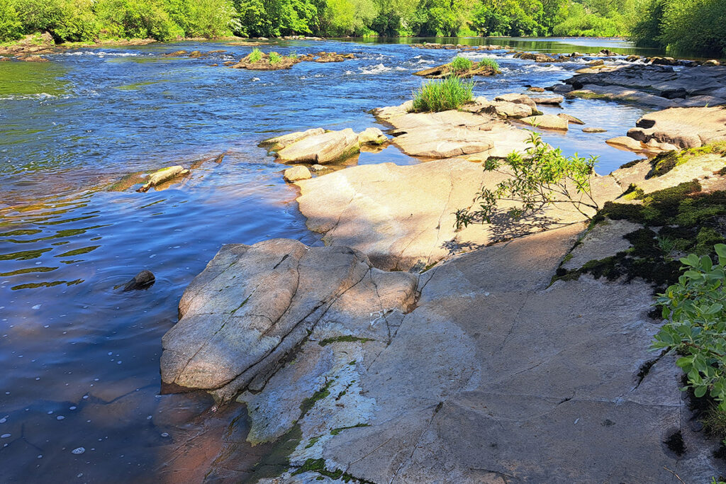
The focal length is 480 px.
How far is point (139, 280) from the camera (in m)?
5.746
